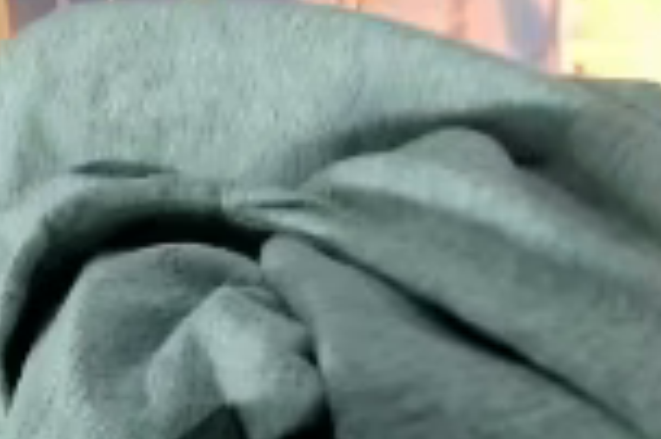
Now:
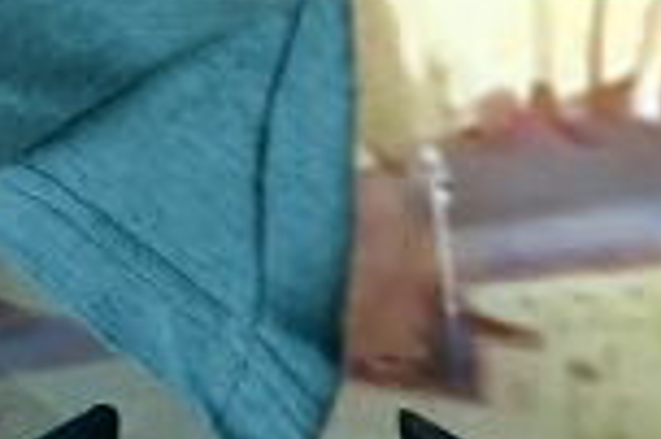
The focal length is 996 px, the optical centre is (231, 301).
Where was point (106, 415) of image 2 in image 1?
on the gripper
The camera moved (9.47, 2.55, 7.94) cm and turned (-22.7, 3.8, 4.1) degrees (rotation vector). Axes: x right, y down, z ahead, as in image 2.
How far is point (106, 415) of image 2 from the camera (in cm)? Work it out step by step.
Same point in image 1: it moves with the camera, so can't triangulate
Depth by eye ≈ 18.5 cm
